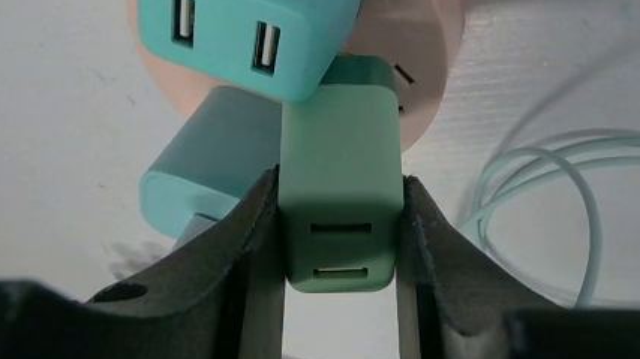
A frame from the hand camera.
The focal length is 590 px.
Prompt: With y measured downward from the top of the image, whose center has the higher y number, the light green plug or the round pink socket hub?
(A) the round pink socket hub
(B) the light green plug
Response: B

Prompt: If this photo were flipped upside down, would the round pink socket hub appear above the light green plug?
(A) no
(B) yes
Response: A

